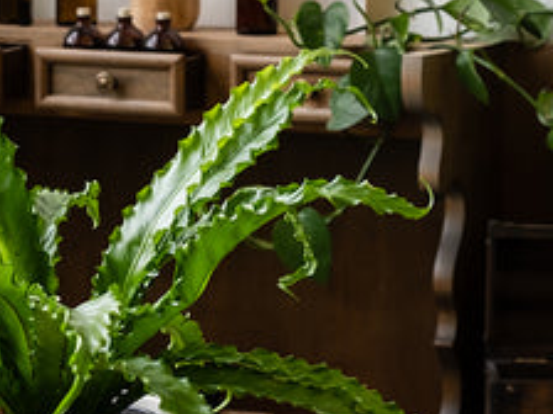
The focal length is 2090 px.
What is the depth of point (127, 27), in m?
3.36
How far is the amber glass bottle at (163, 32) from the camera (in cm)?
332.4
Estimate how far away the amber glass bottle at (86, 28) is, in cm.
340.0
